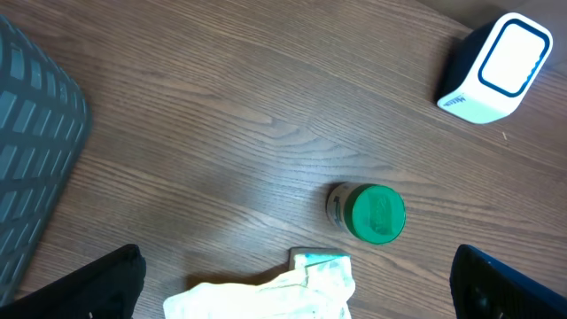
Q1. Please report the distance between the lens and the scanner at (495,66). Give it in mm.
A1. 367 mm from the camera.

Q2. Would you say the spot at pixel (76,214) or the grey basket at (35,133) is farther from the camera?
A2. The spot at pixel (76,214) is more distant.

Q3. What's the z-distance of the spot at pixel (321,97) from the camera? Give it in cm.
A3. Close to 39.7 cm.

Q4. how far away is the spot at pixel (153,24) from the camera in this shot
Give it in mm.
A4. Somewhere near 360 mm.

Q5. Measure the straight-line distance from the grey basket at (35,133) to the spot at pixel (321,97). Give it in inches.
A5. 12.1 in or so.

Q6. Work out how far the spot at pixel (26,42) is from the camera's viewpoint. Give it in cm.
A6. 20.4 cm.

